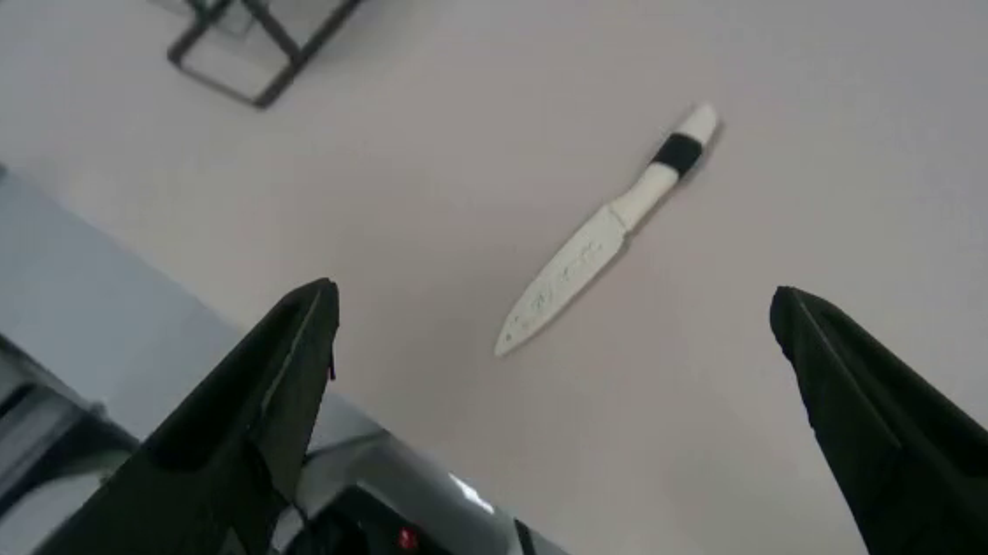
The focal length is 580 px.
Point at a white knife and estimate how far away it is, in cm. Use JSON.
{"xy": [595, 245], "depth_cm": 34.6}
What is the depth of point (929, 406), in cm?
8.8
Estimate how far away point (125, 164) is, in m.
0.45
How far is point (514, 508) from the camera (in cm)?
31.1
